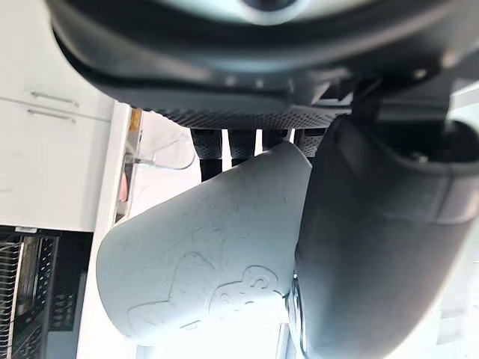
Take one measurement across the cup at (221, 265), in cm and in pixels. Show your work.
Physical size ≈ 5.1 cm
Endpoints: (185, 191), (241, 305)
Size in pixels = sqrt((241 - 185)^2 + (305 - 191)^2) = 127 px
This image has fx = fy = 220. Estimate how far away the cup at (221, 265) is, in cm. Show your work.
Depth = focal length * physical size / size in pixels = 220 * 5.1 / 127 = 8.8 cm
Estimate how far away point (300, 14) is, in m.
0.04
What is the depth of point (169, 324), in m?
0.09
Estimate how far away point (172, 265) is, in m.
0.08
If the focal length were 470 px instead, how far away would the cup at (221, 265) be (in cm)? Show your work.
Depth = focal length * physical size / size in pixels = 470 * 5.1 / 127 = 18.9 cm
